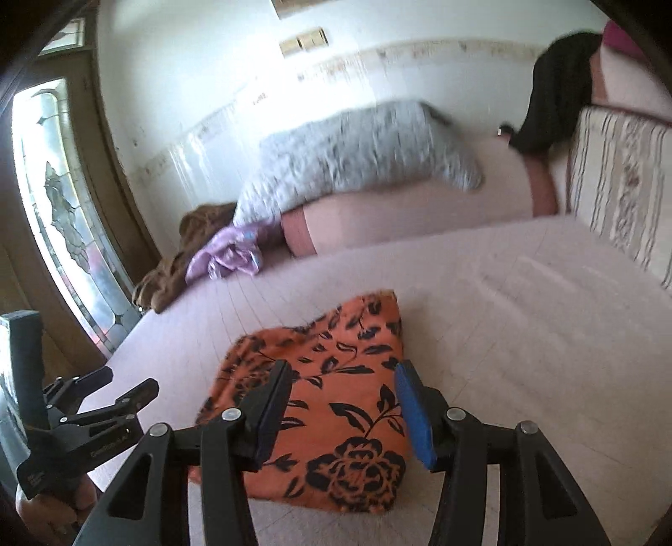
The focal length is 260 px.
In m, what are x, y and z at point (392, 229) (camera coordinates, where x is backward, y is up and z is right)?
(-0.639, 0.167, 0.134)

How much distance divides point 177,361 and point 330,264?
0.414 m

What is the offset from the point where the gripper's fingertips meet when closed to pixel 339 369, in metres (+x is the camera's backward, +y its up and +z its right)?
(-0.139, -0.043, -0.002)

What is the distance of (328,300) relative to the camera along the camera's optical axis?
48.9 centimetres

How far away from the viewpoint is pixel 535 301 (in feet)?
1.045

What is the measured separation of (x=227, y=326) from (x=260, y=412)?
0.479 m

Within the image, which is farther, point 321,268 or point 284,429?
point 321,268

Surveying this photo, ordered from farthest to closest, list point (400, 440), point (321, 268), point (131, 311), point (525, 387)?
1. point (131, 311)
2. point (321, 268)
3. point (525, 387)
4. point (400, 440)

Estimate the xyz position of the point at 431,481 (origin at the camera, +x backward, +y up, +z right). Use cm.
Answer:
(-17.8, -17.0, 8.3)

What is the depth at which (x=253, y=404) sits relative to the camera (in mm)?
84

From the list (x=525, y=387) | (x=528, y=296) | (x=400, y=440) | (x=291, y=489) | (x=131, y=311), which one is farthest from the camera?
(x=131, y=311)

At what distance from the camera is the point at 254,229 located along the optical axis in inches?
26.77

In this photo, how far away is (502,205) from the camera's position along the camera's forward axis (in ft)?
1.762

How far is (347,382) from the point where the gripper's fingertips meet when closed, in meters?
0.131

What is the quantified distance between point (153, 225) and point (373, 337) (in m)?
1.359

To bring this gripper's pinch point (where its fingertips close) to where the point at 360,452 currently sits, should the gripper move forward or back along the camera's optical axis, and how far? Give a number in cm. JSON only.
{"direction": "forward", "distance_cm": 4.6}

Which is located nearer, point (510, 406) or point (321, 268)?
point (510, 406)

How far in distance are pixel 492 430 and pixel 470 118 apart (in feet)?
3.175

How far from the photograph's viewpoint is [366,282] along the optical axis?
0.503 metres

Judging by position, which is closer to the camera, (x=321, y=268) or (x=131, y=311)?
(x=321, y=268)

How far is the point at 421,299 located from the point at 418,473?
28.2 cm

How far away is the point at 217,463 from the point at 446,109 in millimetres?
993

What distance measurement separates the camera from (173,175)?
0.950m

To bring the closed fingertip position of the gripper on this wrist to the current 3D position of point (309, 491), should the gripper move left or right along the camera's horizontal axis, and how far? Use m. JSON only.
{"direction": "left", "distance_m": 0.025}

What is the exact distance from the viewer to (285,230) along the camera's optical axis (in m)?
0.738

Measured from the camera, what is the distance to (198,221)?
98.1cm

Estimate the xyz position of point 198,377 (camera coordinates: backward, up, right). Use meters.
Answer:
(-0.392, -0.147, -0.253)
